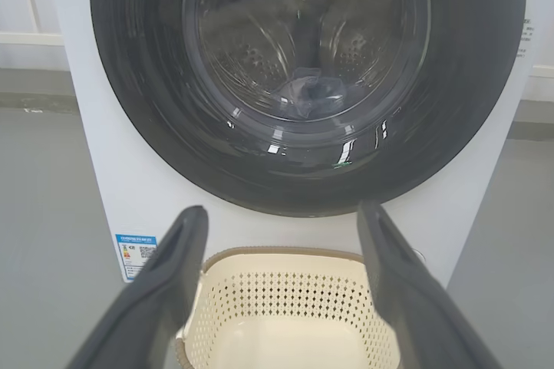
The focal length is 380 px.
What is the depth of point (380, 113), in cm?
49.3
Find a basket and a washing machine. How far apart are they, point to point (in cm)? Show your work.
Basket: pixel (288, 348), depth ~ 56.5 cm
Washing machine: pixel (305, 18), depth ~ 47.3 cm
Offset across the image ~ 46.7 cm
Depth offset = 56.5 - 47.3 = 9.2 cm
Total distance = sqrt(offset across the image**2 + depth offset**2) = sqrt(46.7**2 + 9.2**2) = 47.6 cm
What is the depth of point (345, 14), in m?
0.464
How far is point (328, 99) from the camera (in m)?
0.512
